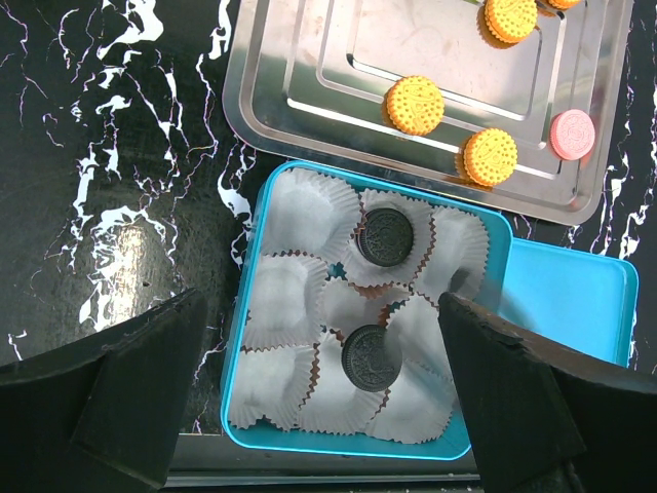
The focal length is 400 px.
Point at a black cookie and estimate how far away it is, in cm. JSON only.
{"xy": [371, 364], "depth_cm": 28.2}
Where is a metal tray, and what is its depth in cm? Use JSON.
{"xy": [315, 64], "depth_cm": 30.8}
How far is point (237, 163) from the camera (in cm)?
29.6
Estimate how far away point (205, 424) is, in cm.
29.7
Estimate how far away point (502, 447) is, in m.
0.10
